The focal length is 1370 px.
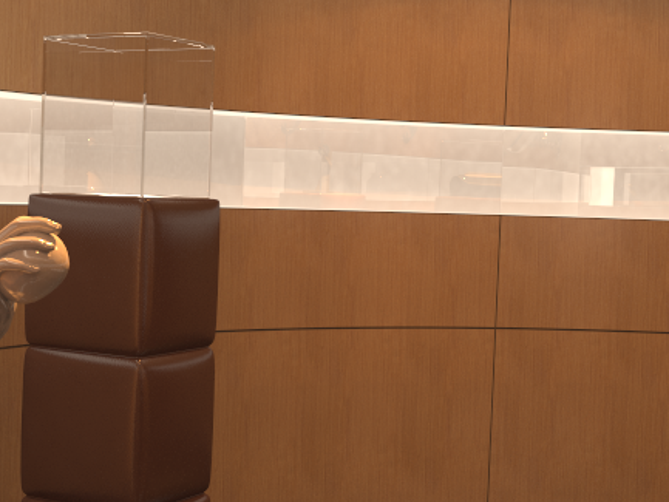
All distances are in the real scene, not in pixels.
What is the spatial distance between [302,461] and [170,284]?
6.53ft

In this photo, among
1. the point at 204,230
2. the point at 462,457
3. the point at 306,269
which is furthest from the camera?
the point at 462,457

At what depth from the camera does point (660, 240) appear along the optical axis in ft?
21.3

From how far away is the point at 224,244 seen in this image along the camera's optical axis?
5689 mm

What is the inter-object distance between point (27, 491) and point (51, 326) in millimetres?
553

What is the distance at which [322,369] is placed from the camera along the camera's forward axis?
6024mm

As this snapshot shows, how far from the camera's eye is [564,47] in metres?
6.37

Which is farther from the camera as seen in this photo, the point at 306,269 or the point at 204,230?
the point at 306,269

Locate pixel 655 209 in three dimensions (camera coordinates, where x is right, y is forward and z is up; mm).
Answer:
(1457, 6476, 191)

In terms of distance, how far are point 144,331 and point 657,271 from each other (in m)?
3.12

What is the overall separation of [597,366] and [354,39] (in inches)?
74.5

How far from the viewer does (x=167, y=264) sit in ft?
13.8

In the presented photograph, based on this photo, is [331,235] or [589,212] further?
[589,212]

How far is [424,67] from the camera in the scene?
6172 millimetres

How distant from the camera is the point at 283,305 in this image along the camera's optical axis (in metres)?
5.89

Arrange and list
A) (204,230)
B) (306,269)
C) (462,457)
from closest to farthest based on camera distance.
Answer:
1. (204,230)
2. (306,269)
3. (462,457)

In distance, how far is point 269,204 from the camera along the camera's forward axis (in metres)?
5.83

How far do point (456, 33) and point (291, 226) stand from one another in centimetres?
118

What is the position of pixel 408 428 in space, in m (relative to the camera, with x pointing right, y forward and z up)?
(0.33, 6.25, -0.80)

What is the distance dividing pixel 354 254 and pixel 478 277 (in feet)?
2.04

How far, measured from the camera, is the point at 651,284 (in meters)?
6.49

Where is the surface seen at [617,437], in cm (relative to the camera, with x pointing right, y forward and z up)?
(129, 651, -86)
